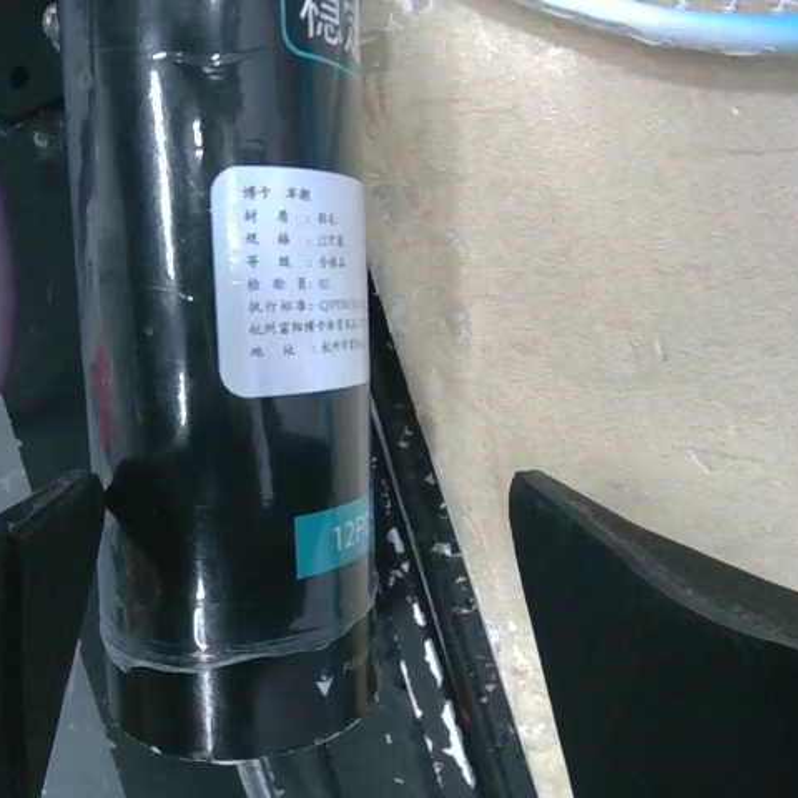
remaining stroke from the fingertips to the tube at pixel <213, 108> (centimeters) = 4
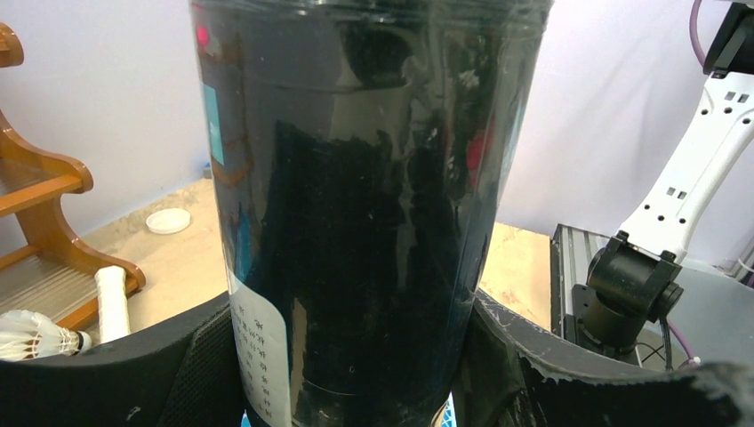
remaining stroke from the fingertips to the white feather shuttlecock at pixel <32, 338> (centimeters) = 8
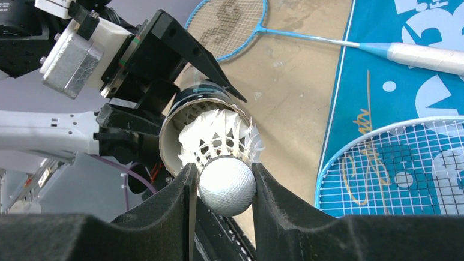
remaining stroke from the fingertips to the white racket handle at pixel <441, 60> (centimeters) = 19
